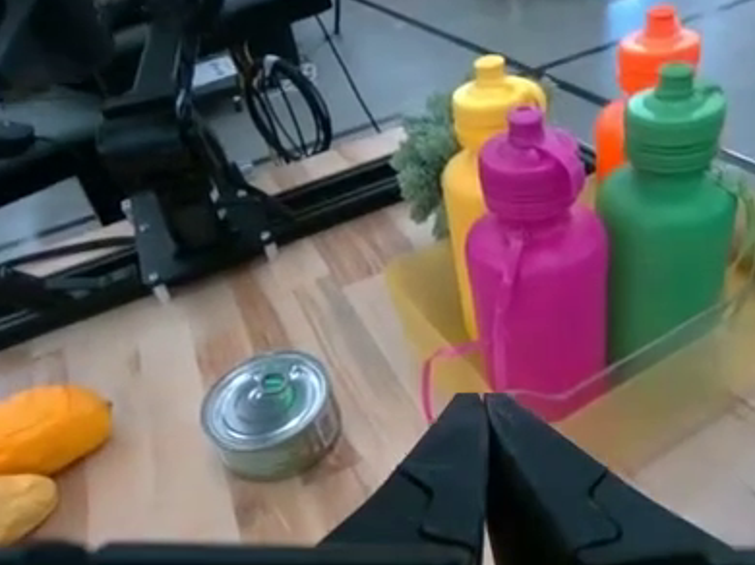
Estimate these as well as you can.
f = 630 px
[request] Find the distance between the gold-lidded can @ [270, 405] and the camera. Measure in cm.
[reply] 40.1 centimeters
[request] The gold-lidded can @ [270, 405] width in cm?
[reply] 7.8 centimeters
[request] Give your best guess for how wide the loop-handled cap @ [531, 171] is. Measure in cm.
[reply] 4.8 centimeters
